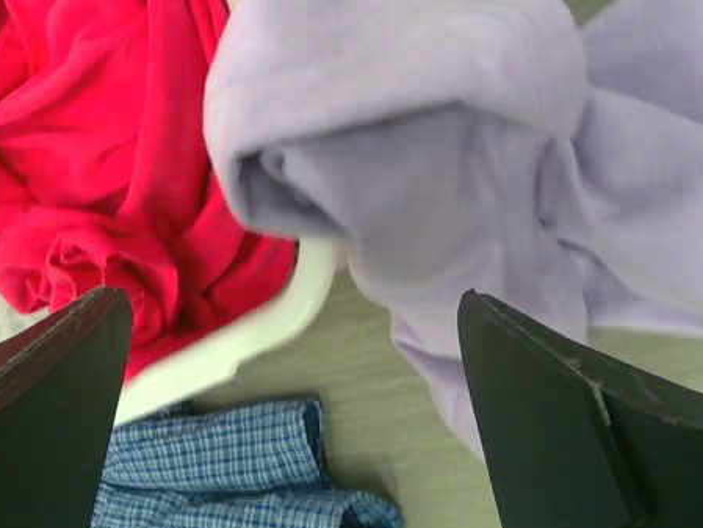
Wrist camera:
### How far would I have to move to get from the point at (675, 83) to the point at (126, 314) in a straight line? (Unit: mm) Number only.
220

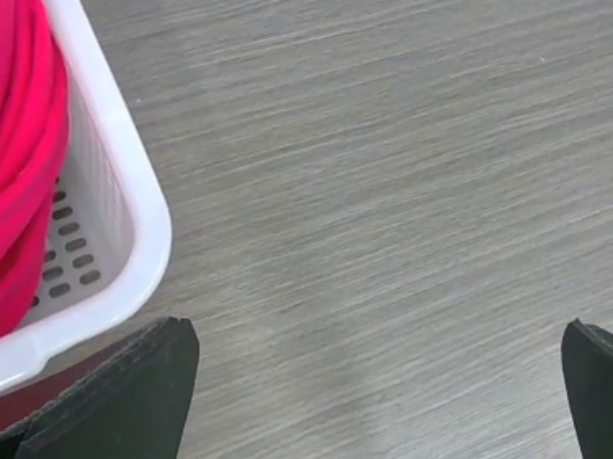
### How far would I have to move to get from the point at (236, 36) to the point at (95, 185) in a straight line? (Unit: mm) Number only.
128

